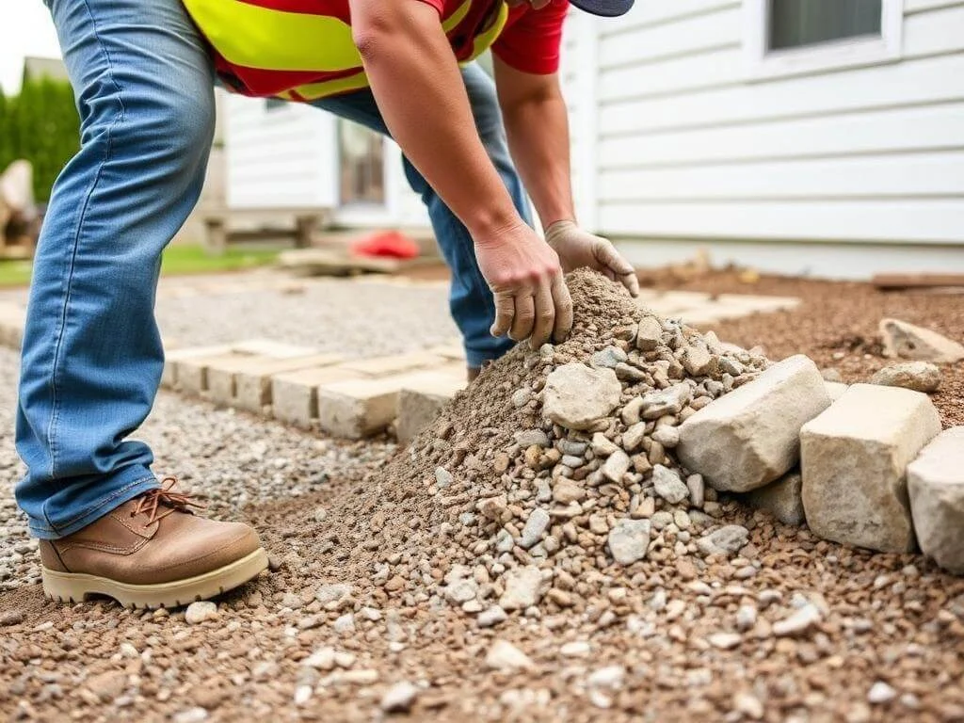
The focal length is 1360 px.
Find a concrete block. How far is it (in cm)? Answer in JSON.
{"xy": [866, 465], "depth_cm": 167.1}
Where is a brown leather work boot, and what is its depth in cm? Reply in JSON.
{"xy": [152, 554], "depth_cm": 180.1}
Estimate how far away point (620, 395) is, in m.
1.868
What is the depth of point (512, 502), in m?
1.827
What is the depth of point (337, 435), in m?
2.687
